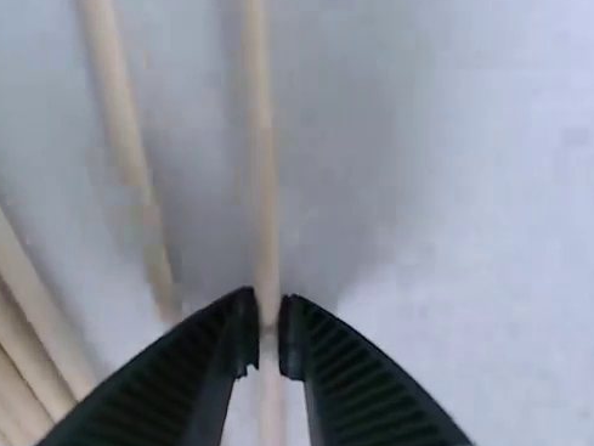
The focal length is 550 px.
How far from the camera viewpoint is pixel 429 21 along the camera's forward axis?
11.4 centimetres

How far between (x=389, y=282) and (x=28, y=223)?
8.4 centimetres

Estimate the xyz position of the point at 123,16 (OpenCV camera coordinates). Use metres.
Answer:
(-0.035, -0.042, 0.110)

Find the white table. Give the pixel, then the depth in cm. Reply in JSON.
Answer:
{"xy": [474, 116], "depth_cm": 12.1}

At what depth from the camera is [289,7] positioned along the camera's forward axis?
111 mm

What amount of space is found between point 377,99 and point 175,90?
43 mm

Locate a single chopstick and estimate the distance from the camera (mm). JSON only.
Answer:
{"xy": [256, 116], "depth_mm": 118}

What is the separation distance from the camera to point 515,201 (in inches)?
5.01

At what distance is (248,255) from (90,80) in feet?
0.167

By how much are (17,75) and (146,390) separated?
69 mm

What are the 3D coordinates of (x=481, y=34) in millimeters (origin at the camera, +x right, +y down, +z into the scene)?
(39, -39, 116)

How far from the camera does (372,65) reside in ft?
0.380

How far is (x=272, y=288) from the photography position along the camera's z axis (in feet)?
0.427

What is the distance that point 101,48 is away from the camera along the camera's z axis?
0.363ft

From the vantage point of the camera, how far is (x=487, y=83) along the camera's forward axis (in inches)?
4.68

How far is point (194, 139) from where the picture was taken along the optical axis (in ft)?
0.390
